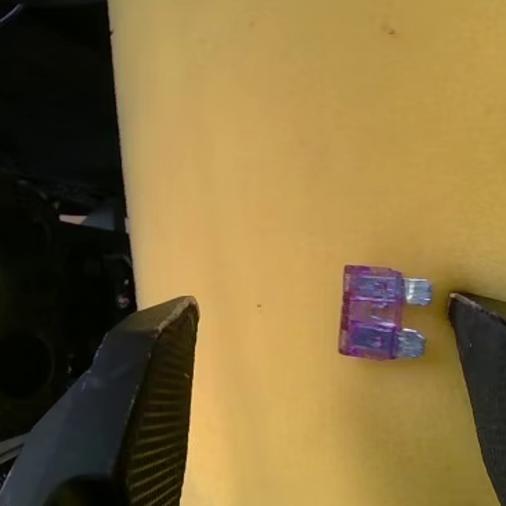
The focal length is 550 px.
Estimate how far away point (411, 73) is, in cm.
10.5
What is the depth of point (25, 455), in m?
0.06
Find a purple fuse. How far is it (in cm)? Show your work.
Pixel: (376, 291)
Opposite edges: (382, 358), (389, 268)
Apparent size = sqrt((389 - 382)^2 + (358 - 268)^2) = 90 px
True size: about 1.7 cm
Distance from the camera = focal length * true size / apparent size = 550 * 1.7 / 90 = 10.4 cm
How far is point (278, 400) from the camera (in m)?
0.13
